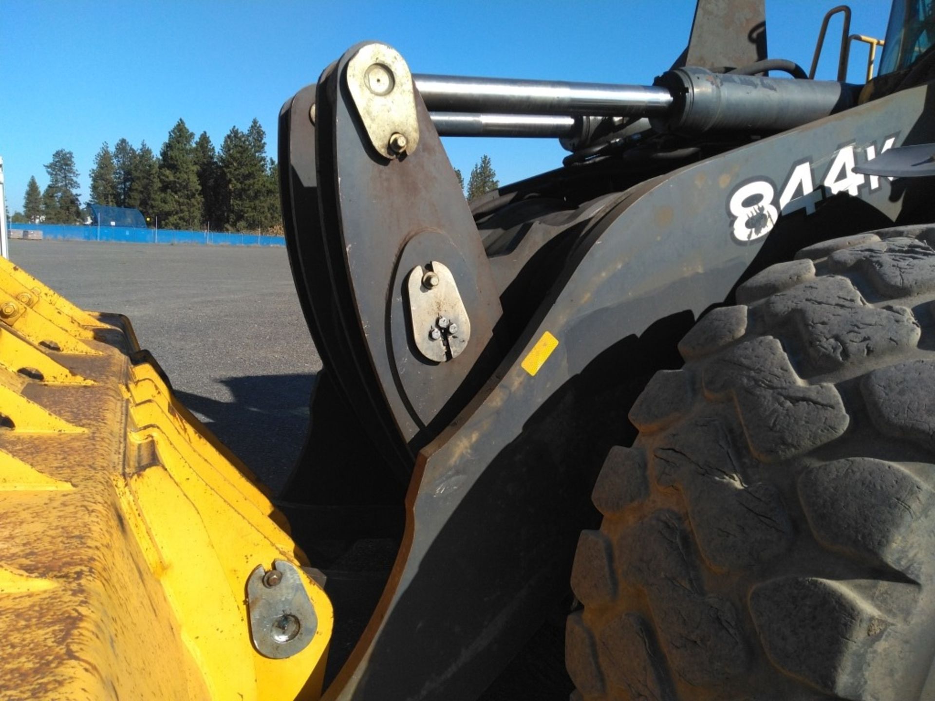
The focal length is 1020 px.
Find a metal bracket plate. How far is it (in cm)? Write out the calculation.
Position in the image: (384, 99)
Endpoints: (367, 44), (400, 154)
Size in pixels = sqrt((400 - 367)**2 + (154 - 44)**2) = 115 px
Physical size ~ 36.5 cm
Distance = focal length * physical size / size in pixels = 1020 * 36.5 / 115 = 323.7 cm
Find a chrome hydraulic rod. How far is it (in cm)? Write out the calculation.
Position in the image: (541, 97)
Endpoints: (420, 92), (672, 101)
Size in pixels = sqrt((672 - 420)**2 + (101 - 92)**2) = 252 px
Physical size ~ 89.2 cm
Distance = focal length * physical size / size in pixels = 1020 * 89.2 / 252 = 361.0 cm
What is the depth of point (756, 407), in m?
2.950
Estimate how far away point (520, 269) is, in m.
3.532
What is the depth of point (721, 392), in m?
3.008
